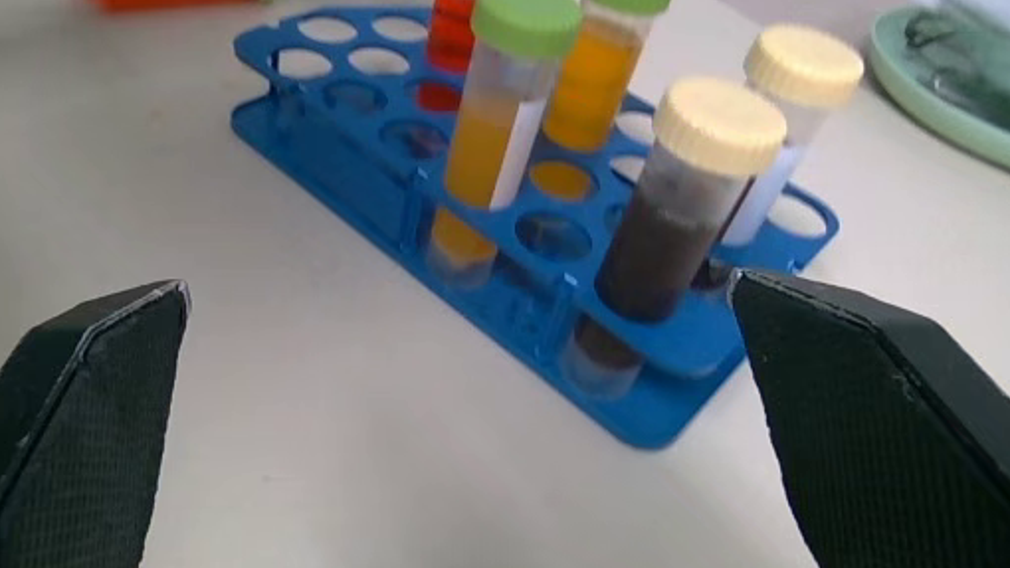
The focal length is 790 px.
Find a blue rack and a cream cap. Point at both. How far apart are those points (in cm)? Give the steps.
Blue rack: at (349, 133), depth: about 30.4 cm
Cream cap: at (713, 123), depth: about 21.4 cm
Difference in the image plane: about 10.5 cm
Depth difference = 30.4 - 21.4 = 9.0 cm
Distance = sqrt(difference in the image plane^2 + depth difference^2) = sqrt(10.5^2 + 9.0^2) = 13.8 cm
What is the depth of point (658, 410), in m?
0.272
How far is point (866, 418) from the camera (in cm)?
7.4
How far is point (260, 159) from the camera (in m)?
0.354
